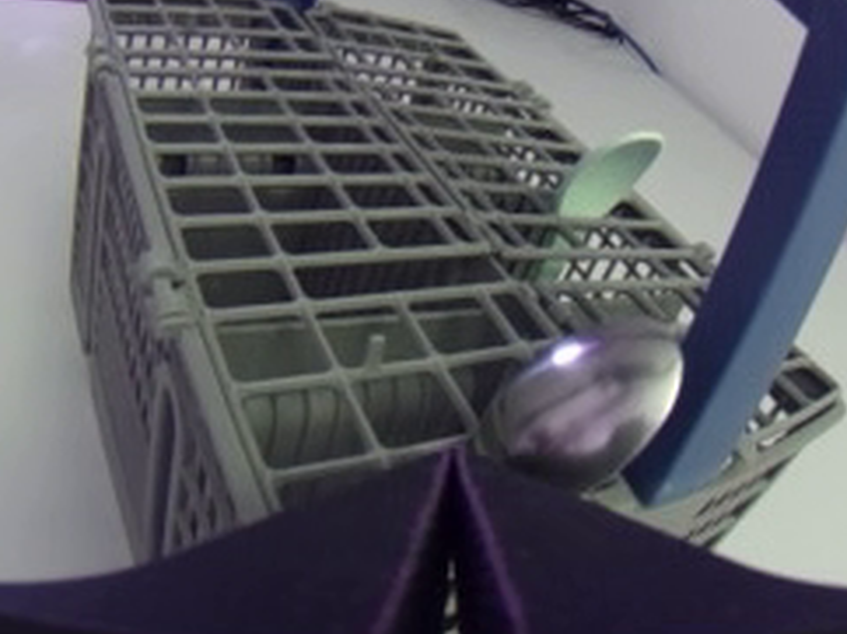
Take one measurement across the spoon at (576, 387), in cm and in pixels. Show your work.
True span: about 2.1 cm
Edge pixels: (539, 350), (640, 451)
Span in pixels = sqrt((640 - 539)^2 + (451 - 350)^2) = 143 px
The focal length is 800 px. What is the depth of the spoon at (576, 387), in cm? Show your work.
Distance from the camera = focal length * true span / span in pixels = 800 * 2.1 / 143 = 11.7 cm
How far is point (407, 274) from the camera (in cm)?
16.0
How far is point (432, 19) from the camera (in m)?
0.763
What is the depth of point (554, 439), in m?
0.109
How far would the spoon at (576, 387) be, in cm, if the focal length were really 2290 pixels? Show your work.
Distance from the camera = focal length * true span / span in pixels = 2290 * 2.1 / 143 = 33.6 cm
